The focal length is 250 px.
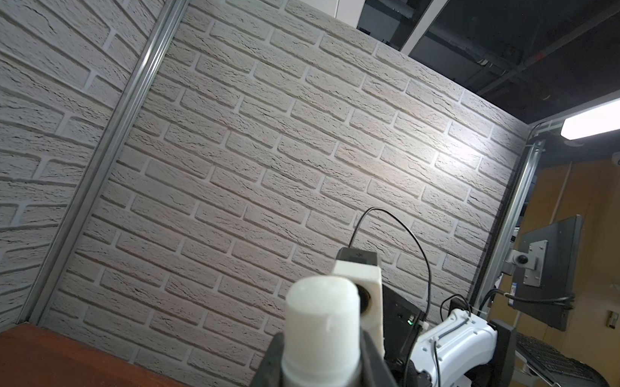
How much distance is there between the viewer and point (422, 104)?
2.256ft

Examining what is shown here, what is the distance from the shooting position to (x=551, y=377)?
509 mm

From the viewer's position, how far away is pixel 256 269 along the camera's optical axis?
66.5 centimetres

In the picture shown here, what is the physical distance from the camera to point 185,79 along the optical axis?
675 millimetres

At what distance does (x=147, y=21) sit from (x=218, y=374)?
823 mm

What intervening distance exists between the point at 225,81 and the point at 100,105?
0.277 metres

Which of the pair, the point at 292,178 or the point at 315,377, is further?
the point at 292,178

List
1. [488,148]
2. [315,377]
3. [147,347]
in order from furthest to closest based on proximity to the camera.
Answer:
[488,148] > [147,347] > [315,377]

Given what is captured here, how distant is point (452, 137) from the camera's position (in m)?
0.694

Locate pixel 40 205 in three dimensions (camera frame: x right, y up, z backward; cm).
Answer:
(-56.1, -2.2, -56.2)

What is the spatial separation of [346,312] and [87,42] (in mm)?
693

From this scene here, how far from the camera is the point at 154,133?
0.669 m

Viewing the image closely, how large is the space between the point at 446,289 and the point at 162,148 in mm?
834

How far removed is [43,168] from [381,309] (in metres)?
0.703

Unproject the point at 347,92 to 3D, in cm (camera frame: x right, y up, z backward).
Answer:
(10.1, 25.0, -67.9)

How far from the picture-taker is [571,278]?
19.48 inches

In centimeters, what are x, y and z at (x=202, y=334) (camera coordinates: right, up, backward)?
(-27.1, -33.5, -65.6)

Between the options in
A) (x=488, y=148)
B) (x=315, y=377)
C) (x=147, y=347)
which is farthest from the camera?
(x=488, y=148)

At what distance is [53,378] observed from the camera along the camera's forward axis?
0.497m

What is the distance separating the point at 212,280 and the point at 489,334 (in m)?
0.594

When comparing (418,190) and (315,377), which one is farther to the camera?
(418,190)

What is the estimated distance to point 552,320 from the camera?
0.508m

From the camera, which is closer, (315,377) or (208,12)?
(315,377)
